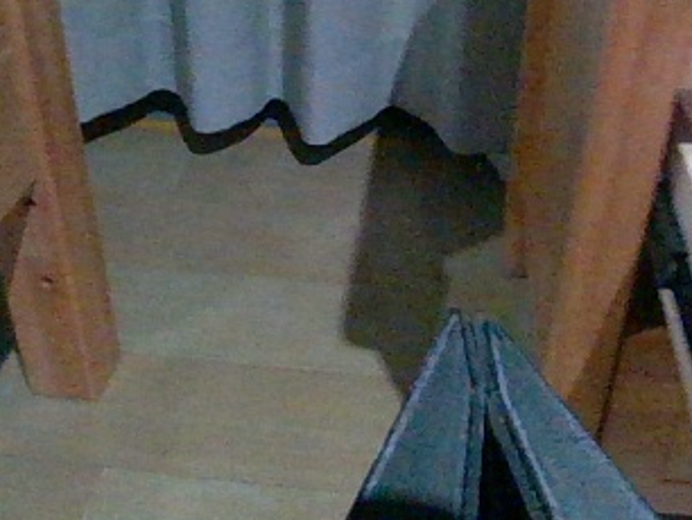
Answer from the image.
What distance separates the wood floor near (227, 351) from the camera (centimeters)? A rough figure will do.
84
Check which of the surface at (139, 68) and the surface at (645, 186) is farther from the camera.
surface at (139, 68)
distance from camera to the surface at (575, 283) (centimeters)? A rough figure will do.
47
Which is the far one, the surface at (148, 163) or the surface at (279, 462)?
surface at (148, 163)
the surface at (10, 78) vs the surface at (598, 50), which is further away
surface at (10, 78)
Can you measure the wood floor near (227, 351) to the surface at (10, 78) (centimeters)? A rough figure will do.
35
